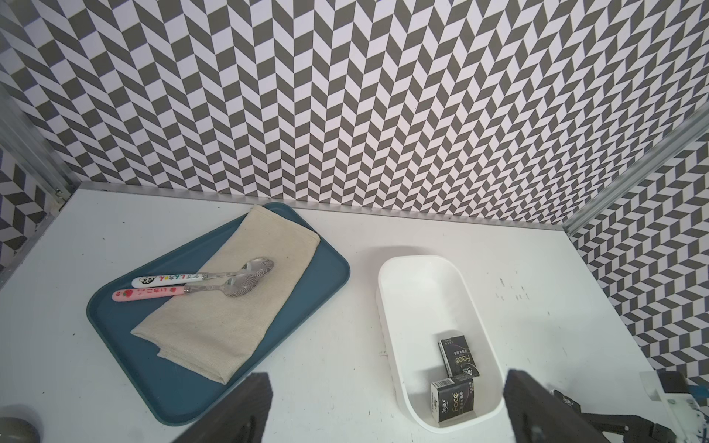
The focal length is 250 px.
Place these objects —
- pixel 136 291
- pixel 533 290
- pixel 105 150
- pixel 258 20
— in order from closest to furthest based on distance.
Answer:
pixel 258 20
pixel 136 291
pixel 105 150
pixel 533 290

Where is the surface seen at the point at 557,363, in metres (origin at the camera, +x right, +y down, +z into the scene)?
(0.370, 0.241, 0.476)

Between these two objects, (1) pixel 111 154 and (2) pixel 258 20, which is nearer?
(2) pixel 258 20

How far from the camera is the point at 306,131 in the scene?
429 millimetres

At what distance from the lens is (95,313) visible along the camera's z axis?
33.6 centimetres

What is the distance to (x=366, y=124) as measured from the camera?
0.43 meters

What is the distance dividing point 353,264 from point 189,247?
28.6 cm

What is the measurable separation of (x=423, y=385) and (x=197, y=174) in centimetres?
52.7

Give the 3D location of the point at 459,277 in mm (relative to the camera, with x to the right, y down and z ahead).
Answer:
(174, 83, 462)

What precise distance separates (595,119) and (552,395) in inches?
25.02

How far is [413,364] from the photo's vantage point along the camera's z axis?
1.332ft

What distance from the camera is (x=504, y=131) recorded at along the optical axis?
0.48 m

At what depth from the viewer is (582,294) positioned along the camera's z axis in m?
0.61

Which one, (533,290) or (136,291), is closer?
(136,291)

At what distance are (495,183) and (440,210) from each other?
137mm

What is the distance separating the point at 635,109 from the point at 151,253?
0.93 metres

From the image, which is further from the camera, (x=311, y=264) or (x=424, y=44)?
(x=311, y=264)

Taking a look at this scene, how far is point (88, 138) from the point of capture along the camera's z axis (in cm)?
39.0

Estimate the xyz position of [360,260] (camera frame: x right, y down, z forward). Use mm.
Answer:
(-10, 58, 502)

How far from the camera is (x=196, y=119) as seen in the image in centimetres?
39.0

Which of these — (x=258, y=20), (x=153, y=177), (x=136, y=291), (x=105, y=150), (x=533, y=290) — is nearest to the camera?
(x=258, y=20)

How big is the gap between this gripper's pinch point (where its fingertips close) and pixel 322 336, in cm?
32.7

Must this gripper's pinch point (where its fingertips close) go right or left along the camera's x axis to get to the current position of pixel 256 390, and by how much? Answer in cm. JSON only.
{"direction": "left", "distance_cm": 3.9}

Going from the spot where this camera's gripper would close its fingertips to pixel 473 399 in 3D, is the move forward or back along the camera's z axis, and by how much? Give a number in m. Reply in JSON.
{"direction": "back", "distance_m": 0.022}

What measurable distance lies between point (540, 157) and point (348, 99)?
44.6cm

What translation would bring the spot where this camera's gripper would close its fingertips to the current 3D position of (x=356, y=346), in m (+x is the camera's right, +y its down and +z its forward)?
(-0.016, 0.126, 0.306)

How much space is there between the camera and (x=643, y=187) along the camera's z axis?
0.60m
